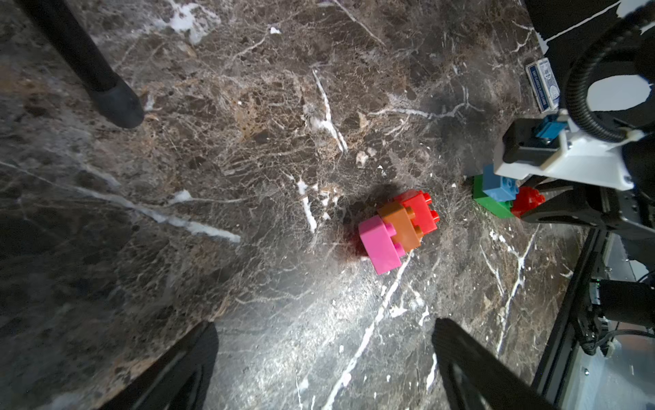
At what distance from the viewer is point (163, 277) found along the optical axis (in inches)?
5.02

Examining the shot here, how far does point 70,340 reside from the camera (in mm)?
107

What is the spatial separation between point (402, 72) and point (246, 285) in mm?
259

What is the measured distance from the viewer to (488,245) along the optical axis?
29.1cm

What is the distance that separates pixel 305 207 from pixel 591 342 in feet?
1.70

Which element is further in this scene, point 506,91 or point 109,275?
point 506,91

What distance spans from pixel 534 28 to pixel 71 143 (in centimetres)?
79.5

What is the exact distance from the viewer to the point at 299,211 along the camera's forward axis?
173 millimetres

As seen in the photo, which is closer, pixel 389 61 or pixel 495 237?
pixel 389 61

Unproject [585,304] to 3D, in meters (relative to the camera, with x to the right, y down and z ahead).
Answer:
(0.440, 0.165, 0.382)

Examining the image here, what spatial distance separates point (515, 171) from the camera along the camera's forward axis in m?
0.21

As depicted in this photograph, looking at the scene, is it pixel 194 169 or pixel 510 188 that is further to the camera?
pixel 510 188

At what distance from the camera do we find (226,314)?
0.458 ft

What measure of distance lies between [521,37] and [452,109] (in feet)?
1.15

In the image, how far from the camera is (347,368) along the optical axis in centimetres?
17.2

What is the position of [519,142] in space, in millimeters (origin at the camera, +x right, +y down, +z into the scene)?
(173, -46, 201)

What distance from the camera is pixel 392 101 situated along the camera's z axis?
24.3cm
